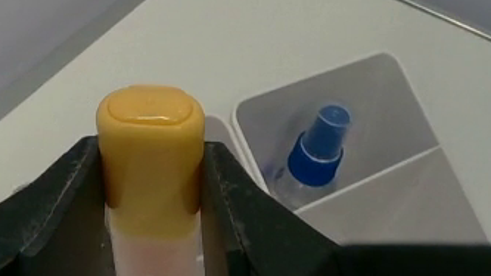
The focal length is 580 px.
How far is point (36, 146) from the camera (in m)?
0.388
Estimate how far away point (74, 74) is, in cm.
43.4
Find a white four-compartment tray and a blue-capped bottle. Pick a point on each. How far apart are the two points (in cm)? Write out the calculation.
White four-compartment tray: pixel (398, 192), depth ≈ 28.4 cm
Blue-capped bottle: pixel (304, 180), depth ≈ 27.0 cm
Gap in the image plane ≈ 5.1 cm
Depth gap = 28.4 - 27.0 = 1.4 cm
Distance = √(gap in the image plane² + depth gap²) = √(5.1² + 1.4²) = 5.3 cm
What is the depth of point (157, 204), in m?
0.135
